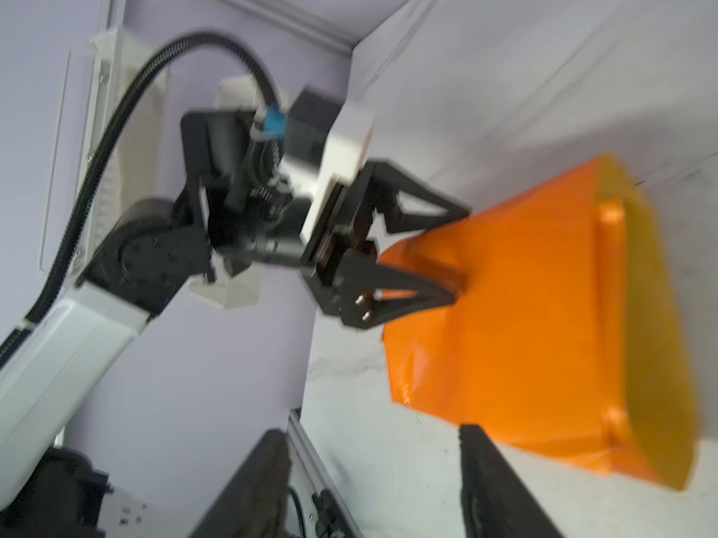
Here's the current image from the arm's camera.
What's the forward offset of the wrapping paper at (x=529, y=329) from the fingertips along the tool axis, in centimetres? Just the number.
9.9
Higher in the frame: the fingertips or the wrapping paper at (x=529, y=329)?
the wrapping paper at (x=529, y=329)
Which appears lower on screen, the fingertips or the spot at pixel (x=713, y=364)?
the fingertips
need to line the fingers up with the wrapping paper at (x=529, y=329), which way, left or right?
right
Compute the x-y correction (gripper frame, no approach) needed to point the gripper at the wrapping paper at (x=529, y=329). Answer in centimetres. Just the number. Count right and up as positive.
8.9, -4.4
